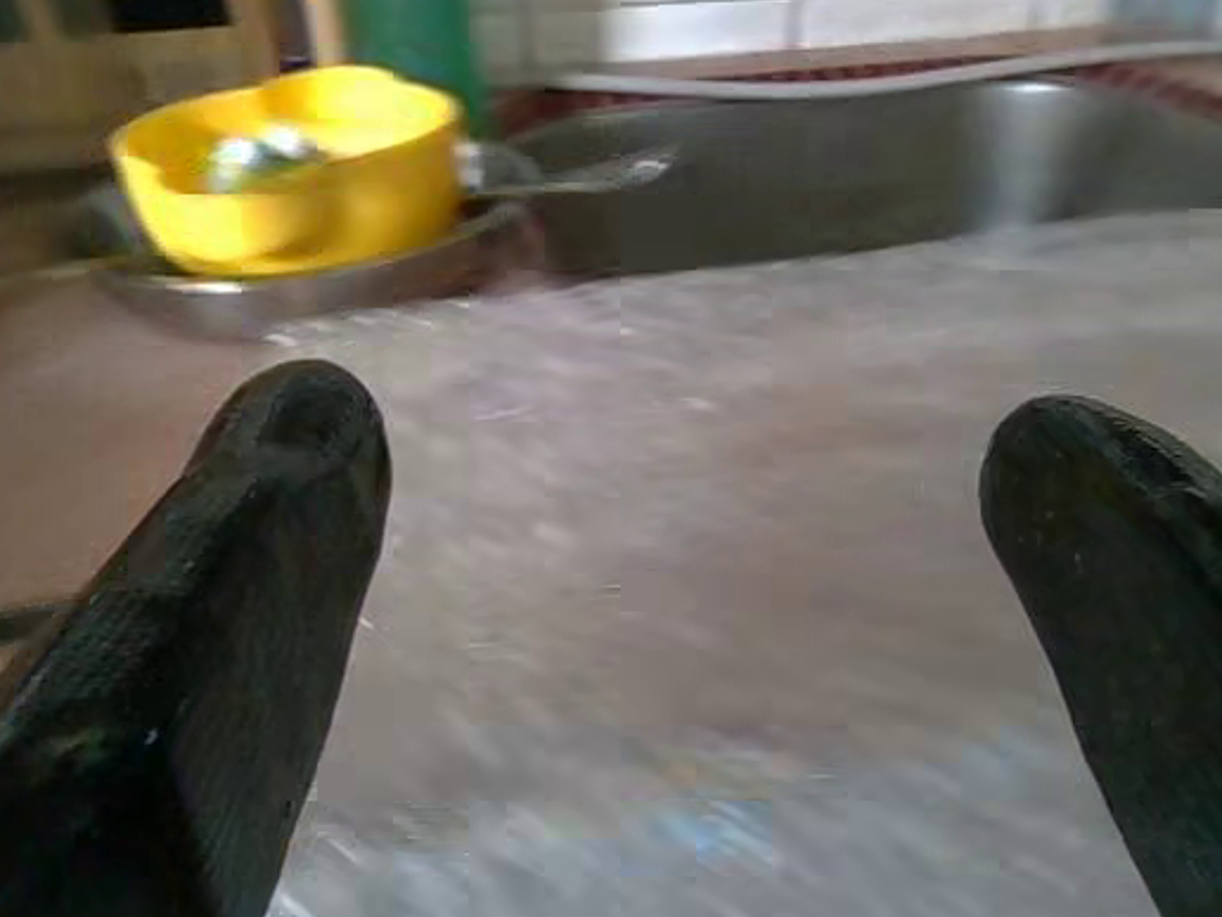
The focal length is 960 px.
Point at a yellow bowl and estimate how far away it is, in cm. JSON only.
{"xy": [387, 193], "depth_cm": 29.5}
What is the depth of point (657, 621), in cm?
16.9
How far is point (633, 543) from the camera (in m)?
0.187
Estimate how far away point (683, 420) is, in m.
0.221
